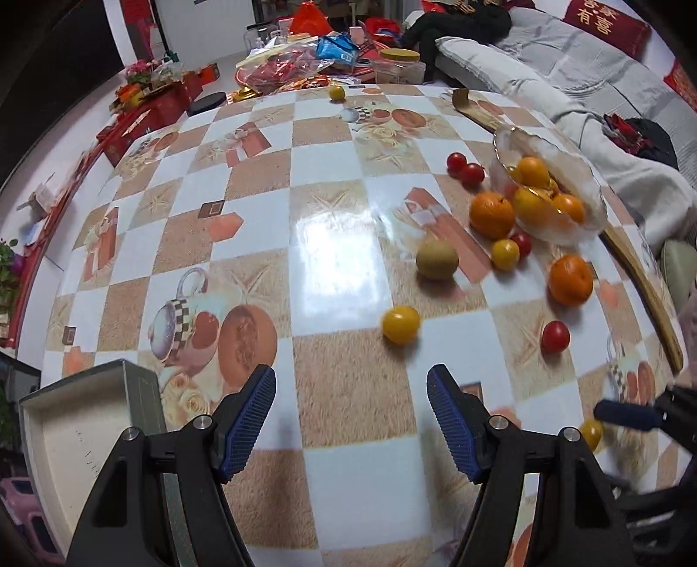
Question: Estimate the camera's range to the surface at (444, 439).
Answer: 12.8 cm.

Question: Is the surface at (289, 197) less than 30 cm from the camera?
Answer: Yes.

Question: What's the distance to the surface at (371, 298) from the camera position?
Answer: 16.6 cm.

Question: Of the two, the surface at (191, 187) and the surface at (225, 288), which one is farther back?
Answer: The surface at (191, 187).

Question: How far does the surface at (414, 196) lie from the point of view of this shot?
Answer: 20.4 cm.

